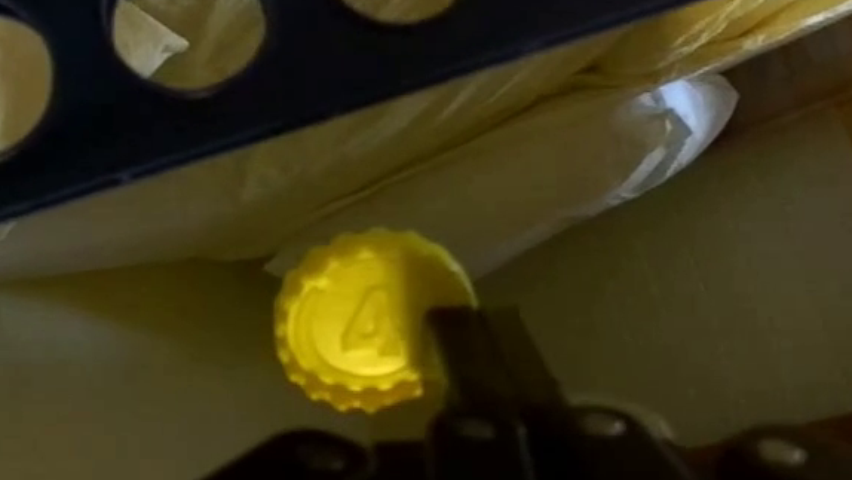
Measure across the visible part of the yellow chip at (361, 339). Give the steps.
Physical span ≈ 3.1 cm
Edge pixels: (334, 409), (404, 231)
Span in the image = √((404 − 334)² + (409 − 231)²) = 191 px
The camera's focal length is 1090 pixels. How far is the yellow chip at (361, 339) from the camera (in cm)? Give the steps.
Depth = focal length × physical span / span in the image = 1090 × 3.1 / 191 = 17.7 cm
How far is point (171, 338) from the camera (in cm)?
165.7
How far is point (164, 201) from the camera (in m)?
1.307
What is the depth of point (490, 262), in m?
1.582
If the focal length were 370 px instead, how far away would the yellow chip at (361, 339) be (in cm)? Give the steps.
Depth = focal length × physical span / span in the image = 370 × 3.1 / 191 = 6.0 cm
